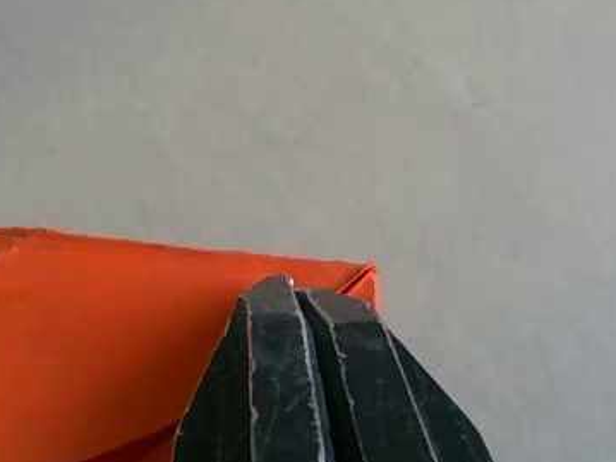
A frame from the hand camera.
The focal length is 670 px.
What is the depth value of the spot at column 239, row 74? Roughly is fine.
13 cm
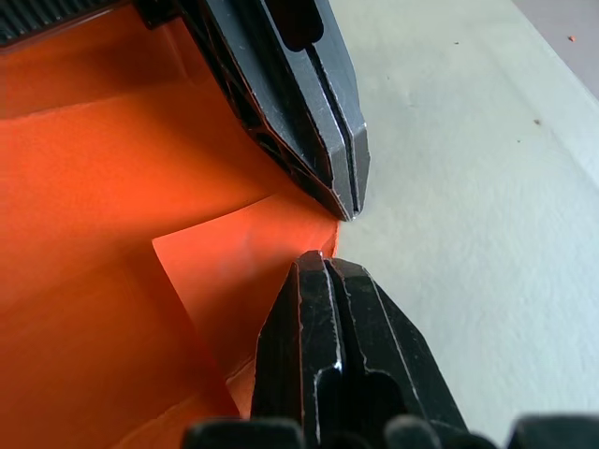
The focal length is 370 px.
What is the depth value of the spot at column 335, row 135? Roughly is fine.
10 cm
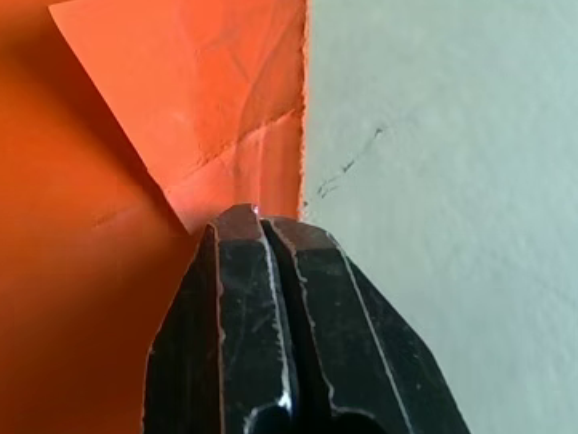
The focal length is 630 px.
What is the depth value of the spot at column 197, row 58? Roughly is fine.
12 cm
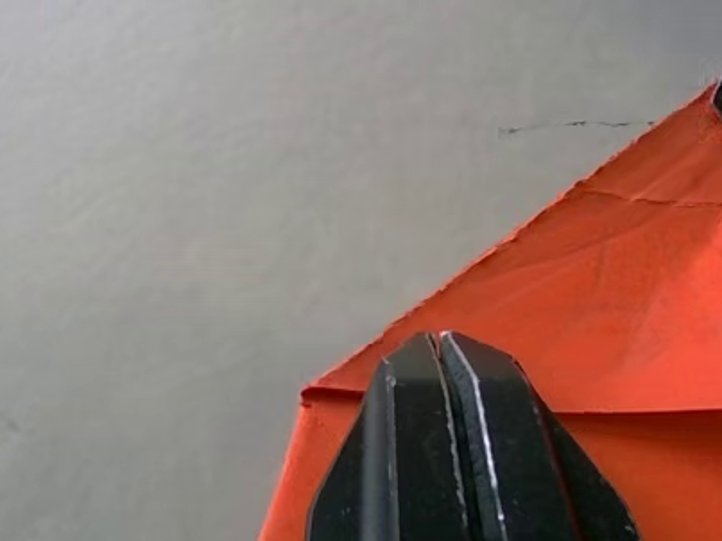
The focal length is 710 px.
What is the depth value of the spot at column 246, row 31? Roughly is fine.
15 cm
